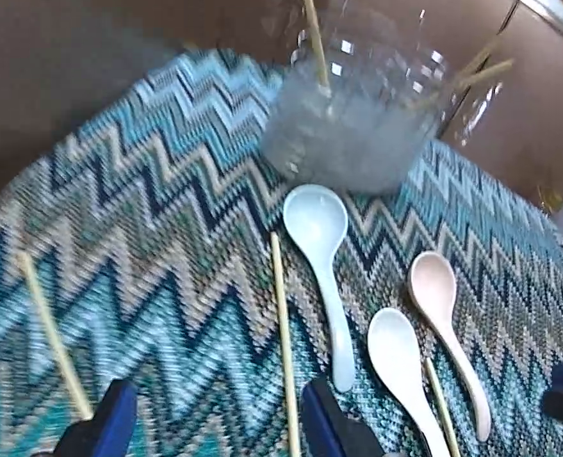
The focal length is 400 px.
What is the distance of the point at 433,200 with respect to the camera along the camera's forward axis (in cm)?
40.5

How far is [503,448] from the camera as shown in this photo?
0.230 metres

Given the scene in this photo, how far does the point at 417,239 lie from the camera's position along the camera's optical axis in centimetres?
34.7

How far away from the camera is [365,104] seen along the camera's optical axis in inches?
11.06

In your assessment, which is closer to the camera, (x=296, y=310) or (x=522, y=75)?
(x=296, y=310)

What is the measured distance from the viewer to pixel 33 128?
0.879ft

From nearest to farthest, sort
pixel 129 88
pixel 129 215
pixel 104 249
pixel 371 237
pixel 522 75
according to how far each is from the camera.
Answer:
pixel 104 249, pixel 129 215, pixel 371 237, pixel 129 88, pixel 522 75

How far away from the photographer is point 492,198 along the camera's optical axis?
0.467 meters

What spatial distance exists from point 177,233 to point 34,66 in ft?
0.563

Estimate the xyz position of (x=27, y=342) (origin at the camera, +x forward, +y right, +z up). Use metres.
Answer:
(0.177, -0.139, -0.060)

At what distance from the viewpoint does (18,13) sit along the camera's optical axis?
192 mm

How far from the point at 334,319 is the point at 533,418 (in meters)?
0.210

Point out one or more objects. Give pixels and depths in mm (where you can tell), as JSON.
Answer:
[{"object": "clear holder", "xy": [353, 123]}, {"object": "pink spoon", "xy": [433, 289], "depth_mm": 290}, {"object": "light-blue spoon", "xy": [315, 225], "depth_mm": 294}, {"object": "white spoon", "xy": [395, 347], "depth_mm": 245}, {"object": "zigzag cloth", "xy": [200, 302], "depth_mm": 233}]

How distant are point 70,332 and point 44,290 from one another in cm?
3.3

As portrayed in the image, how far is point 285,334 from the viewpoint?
23.4 cm

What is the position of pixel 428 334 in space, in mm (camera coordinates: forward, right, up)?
(277, 114, -76)

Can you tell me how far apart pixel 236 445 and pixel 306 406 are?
99 millimetres

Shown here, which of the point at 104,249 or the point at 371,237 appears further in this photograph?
the point at 371,237
